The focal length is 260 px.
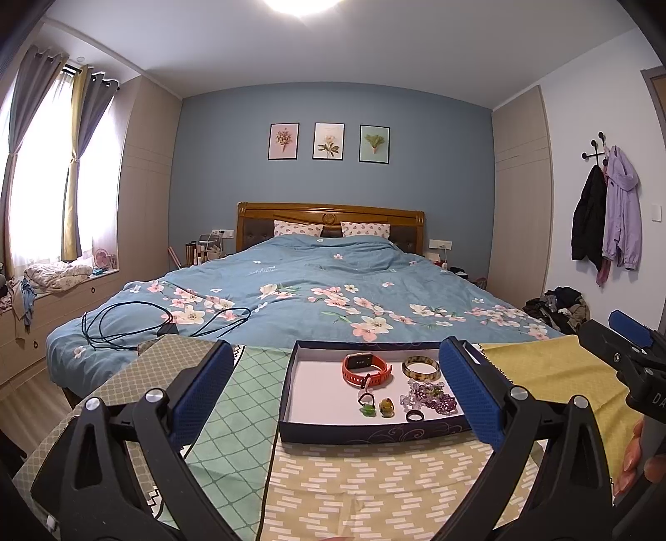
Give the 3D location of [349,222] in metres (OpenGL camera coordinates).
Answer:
(0.131, 0.427, -2.348)

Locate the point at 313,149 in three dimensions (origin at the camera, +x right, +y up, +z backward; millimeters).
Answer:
(-222, 1168, -2334)

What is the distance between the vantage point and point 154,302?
73.7cm

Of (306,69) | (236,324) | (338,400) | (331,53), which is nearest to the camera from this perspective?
(338,400)

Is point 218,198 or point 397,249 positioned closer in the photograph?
point 397,249

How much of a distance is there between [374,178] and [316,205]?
2.047ft

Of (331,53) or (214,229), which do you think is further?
(214,229)

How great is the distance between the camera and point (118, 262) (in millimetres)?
1691

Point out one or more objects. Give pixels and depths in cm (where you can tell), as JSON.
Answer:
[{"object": "black cable", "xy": [167, 321]}, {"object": "orange smartwatch", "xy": [366, 368]}, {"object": "green ring", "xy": [363, 404]}, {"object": "tortoiseshell bangle", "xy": [421, 368]}, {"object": "shallow dark blue tray", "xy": [375, 435], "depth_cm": 21.8}, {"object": "blue floral bed", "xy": [333, 291]}]

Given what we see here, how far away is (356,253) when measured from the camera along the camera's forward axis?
1967mm

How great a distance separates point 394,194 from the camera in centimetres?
240.0

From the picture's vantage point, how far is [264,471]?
17.4cm

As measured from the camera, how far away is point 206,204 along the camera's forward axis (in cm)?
243.3

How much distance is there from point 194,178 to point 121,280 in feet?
4.393

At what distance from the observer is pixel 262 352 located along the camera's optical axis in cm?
39.7

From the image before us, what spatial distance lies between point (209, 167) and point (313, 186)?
1173 millimetres

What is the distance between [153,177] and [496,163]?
145.56 inches

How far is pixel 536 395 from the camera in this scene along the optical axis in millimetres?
260
